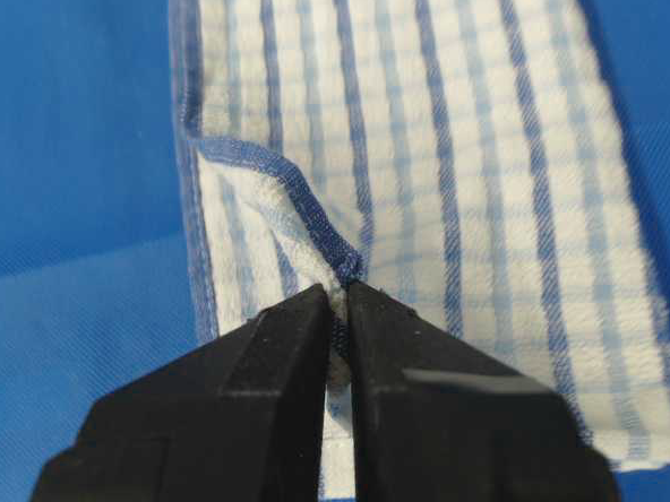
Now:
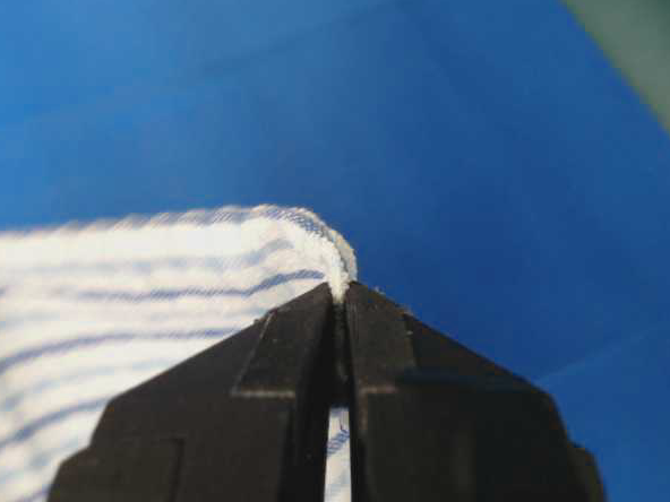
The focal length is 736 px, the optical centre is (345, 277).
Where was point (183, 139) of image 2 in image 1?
out of view
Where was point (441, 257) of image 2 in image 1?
out of view
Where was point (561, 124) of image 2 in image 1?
out of view
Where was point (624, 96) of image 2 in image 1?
out of view
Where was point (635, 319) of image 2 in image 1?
out of view
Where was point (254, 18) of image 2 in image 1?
out of view
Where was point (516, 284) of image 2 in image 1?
out of view
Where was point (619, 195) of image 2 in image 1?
out of view
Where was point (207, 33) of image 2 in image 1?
out of view
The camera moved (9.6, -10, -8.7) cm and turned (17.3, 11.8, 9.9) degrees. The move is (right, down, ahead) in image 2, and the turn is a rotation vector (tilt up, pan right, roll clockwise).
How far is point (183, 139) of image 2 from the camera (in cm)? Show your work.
Match in image 1: out of view, so can't triangulate
Depth ≈ 44.1 cm
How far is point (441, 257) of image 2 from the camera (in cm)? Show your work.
Match in image 1: out of view, so can't triangulate
Depth ≈ 37.9 cm
